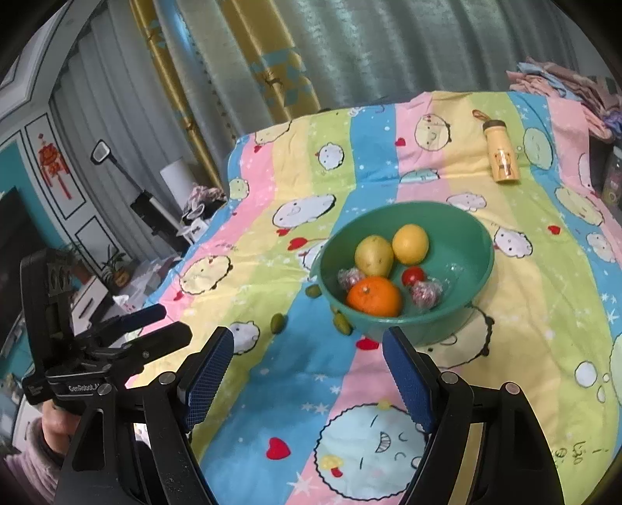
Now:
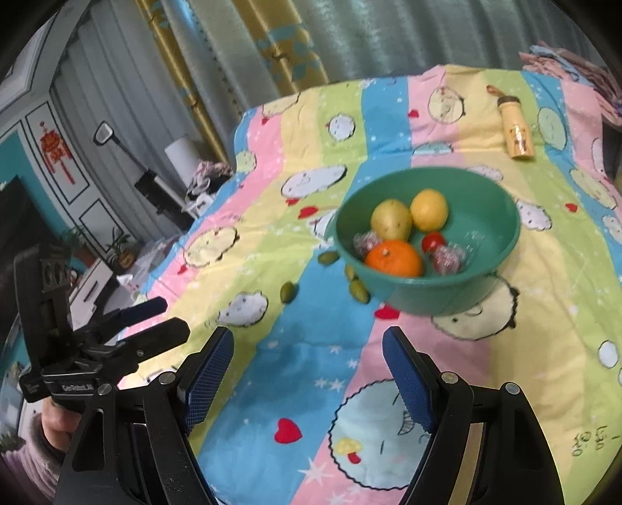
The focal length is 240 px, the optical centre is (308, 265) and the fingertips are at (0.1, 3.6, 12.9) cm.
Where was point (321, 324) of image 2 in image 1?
[307, 354]
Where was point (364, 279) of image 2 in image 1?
[346, 314]
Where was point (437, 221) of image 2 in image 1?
[417, 255]
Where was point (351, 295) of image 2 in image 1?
[335, 327]
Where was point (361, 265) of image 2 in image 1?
[341, 305]
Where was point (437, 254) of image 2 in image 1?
[416, 289]
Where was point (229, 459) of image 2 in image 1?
[227, 474]
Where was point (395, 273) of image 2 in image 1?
[373, 310]
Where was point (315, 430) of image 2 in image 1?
[302, 448]
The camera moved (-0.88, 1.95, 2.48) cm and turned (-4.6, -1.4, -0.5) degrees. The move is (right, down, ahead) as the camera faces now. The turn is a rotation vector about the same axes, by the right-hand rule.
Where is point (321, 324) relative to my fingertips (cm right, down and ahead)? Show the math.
Same point in image 1: (307, 354)
Lens distortion: small
Corrected for the turn = (307, 354) rotated by (4.6, 1.4, 0.5) degrees = (312, 333)
Disparity in x = 312 − 321 = -9 px, too small to triangulate
Depth ≈ 26.0 cm
Right of the camera = (x − centre x) × depth / focal length = (321 − 308) × 26.0 / 240 = 1.4 cm
Down from the camera = (y − centre y) × depth / focal length = (324 − 265) × 26.0 / 240 = 6.4 cm
From the fingertips = (right, down, depth) − fingertips = (1.4, 6.4, 26.0) − (0.1, 3.6, 12.9) = (1.3, 2.8, 13.1) cm
Between the fingers? no
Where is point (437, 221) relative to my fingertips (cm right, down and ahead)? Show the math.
Same point in image 1: (417, 255)
Lens distortion: too large to triangulate
Depth ≈ 27.1 cm
Right of the camera ≈ 16.3 cm
Down from the camera ≈ -5.6 cm
From the fingertips = (right, down, depth) − fingertips = (16.3, -5.6, 27.1) − (0.1, 3.6, 12.9) = (16.2, -9.2, 14.2) cm
Between the fingers? no
